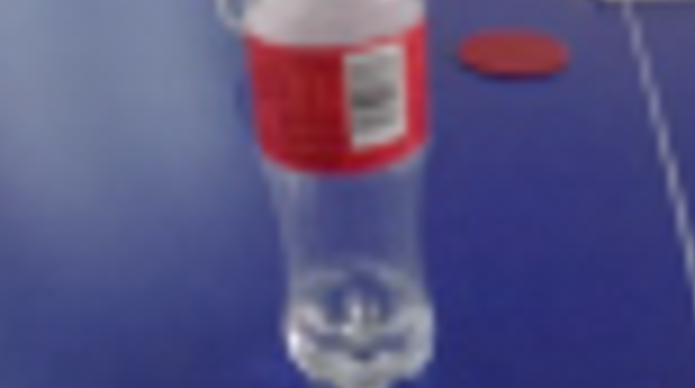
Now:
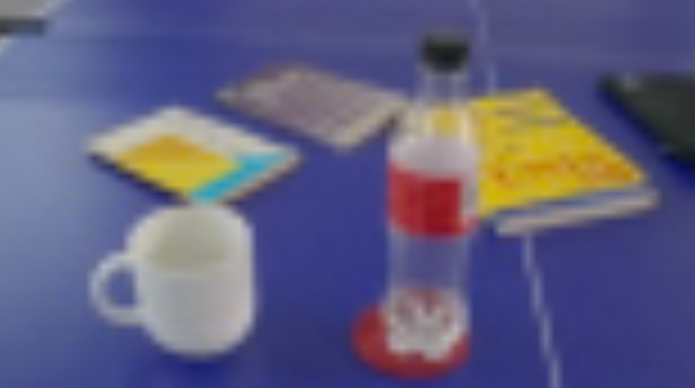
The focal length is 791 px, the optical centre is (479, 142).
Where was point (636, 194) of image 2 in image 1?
out of view
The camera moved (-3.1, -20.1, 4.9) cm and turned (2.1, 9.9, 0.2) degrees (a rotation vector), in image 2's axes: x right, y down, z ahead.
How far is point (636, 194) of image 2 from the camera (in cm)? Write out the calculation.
In image 1: out of view, so can't triangulate
Depth ≈ 81.6 cm
